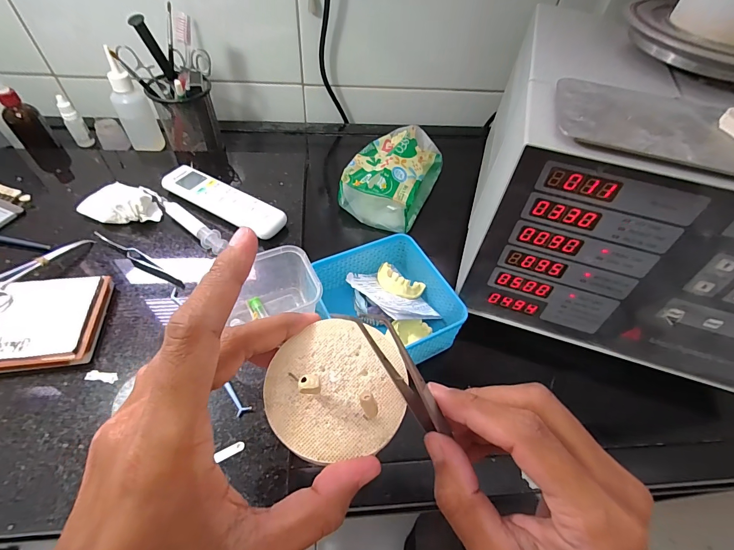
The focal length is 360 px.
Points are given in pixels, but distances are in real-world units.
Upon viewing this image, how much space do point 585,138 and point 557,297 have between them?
0.161 meters

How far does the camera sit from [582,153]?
26.3 centimetres

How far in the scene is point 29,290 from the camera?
14.45 inches

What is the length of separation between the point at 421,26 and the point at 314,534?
0.769 meters

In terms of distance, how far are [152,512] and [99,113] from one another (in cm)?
83.2

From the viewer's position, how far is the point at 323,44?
1.851ft

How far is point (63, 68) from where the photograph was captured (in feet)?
1.967

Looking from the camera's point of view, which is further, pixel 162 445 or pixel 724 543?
pixel 724 543

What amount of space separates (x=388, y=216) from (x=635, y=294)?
292 mm

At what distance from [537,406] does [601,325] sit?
0.255 metres

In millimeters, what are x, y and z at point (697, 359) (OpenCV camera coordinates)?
(324, 83, 350)

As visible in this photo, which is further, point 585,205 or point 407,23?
point 407,23

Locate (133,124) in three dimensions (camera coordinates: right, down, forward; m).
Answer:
(-0.353, -0.228, 0.540)

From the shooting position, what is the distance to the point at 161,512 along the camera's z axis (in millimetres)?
109

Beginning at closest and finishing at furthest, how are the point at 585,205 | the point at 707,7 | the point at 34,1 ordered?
the point at 585,205 < the point at 707,7 < the point at 34,1

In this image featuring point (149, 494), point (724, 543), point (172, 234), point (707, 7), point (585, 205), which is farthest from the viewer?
point (724, 543)

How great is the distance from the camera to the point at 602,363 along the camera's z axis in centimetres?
44.5

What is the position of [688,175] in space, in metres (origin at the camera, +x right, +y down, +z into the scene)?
(0.227, -0.070, 0.252)

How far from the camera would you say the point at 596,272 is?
326 mm

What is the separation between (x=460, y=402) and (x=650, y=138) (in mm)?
243

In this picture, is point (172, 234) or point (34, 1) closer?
point (172, 234)

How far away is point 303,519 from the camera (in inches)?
5.39

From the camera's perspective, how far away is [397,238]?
423 mm
